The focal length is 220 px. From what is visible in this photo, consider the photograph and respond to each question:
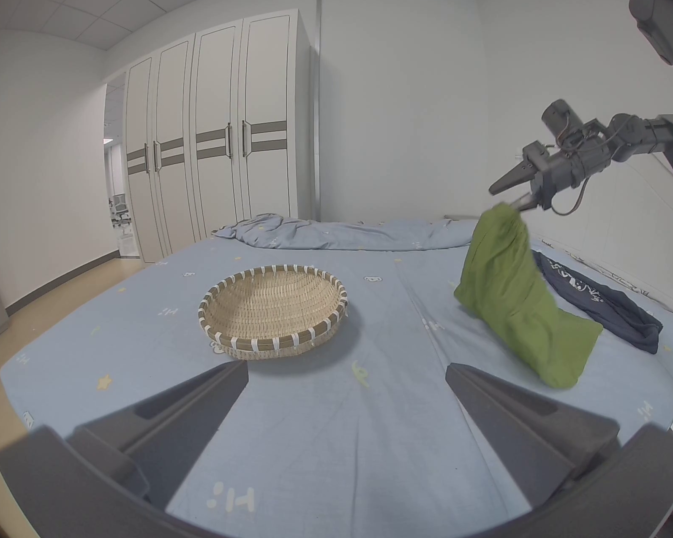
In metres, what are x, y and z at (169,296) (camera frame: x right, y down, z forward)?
(-0.474, 0.084, 0.532)

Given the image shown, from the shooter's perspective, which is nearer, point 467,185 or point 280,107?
point 280,107

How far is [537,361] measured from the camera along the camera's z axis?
239 millimetres

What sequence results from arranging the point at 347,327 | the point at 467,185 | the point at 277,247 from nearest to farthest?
the point at 347,327
the point at 277,247
the point at 467,185

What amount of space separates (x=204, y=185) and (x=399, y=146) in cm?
156.6

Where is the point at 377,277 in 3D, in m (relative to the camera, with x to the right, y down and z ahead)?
(0.123, 0.024, 0.652)

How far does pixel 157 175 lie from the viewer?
133.9cm

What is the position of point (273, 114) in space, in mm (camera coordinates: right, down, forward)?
(-405, -968, 1161)

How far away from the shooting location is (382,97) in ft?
4.84

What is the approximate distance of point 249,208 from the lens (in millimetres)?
1422

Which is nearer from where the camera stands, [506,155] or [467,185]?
[506,155]

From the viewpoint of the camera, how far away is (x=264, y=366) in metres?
0.34

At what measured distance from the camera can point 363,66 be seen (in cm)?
137.3

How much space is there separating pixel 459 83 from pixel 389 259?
1867 millimetres

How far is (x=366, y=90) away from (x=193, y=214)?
5.584 ft

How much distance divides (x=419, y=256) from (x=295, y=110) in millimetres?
1171

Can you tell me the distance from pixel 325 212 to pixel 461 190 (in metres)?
1.26

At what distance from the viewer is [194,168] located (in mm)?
1317

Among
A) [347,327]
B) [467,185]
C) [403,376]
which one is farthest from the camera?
[467,185]

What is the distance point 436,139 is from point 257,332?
1.97 m

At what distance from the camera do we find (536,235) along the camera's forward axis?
106.4 cm

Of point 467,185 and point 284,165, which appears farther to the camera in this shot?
point 467,185

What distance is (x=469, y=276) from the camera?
1.228ft
